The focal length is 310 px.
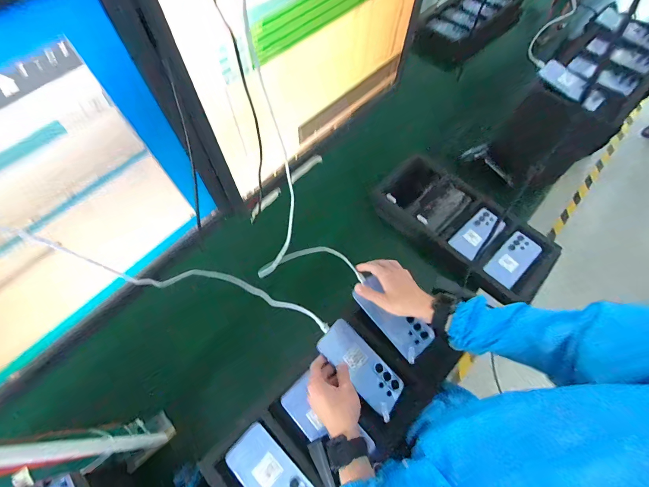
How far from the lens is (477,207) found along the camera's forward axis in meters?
0.861

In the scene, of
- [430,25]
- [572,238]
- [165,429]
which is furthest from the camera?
[572,238]

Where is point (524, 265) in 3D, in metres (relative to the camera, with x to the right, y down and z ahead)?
(0.510, 0.057, 0.780)

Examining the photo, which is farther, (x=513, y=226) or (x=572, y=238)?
(x=572, y=238)

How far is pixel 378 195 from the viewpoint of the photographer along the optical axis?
0.897 m

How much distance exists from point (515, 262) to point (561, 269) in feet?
4.454

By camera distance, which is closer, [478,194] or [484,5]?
[478,194]

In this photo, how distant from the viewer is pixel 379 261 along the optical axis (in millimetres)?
606

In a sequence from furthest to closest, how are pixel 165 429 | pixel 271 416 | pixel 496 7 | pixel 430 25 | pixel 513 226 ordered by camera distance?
pixel 430 25 → pixel 496 7 → pixel 513 226 → pixel 165 429 → pixel 271 416

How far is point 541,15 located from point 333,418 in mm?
1356

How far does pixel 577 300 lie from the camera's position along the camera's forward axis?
177.9 centimetres

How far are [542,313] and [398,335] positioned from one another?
25.7 cm

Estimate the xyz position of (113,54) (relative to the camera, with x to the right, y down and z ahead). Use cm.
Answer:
(-13.8, -12.4, 20.1)

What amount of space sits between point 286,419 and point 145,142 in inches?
19.34

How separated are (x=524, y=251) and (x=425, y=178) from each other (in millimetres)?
329

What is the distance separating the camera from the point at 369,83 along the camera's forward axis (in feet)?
1.577

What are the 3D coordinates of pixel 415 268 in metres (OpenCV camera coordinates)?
(0.273, 0.074, 0.915)

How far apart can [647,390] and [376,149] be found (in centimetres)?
73.7

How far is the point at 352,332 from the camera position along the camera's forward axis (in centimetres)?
58.0

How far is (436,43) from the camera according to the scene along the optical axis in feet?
4.365

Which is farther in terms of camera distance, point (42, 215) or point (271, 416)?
point (271, 416)

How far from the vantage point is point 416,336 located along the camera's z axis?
23.48 inches

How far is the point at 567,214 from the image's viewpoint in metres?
1.655
